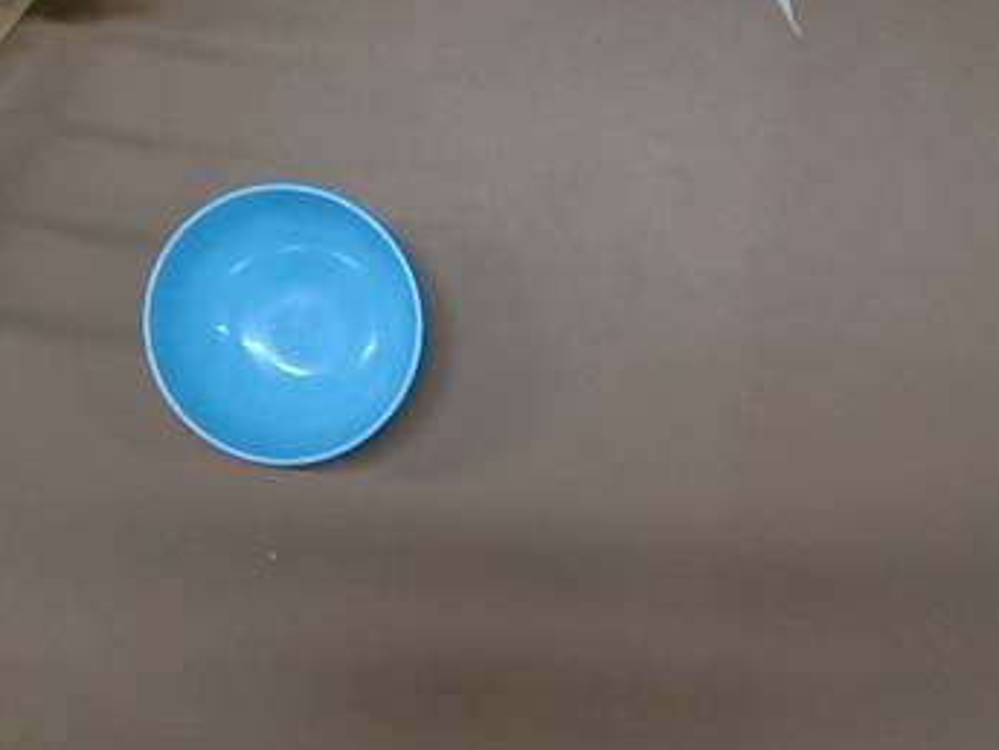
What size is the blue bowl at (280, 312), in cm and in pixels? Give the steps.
Physical size ≈ 13.4 cm
Opposite edges: (184, 225), (381, 422)
Size in pixels = √((381 - 184)² + (422 - 225)²) = 279 px
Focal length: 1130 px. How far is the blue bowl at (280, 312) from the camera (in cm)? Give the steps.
Distance from the camera = focal length · physical size / size in pixels = 1130 · 13.4 / 279 = 54.3 cm
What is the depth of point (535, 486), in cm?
59.6
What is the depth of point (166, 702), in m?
0.606
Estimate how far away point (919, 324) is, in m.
0.589
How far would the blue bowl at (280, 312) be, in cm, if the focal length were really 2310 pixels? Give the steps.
Distance from the camera = focal length · physical size / size in pixels = 2310 · 13.4 / 279 = 110.9 cm
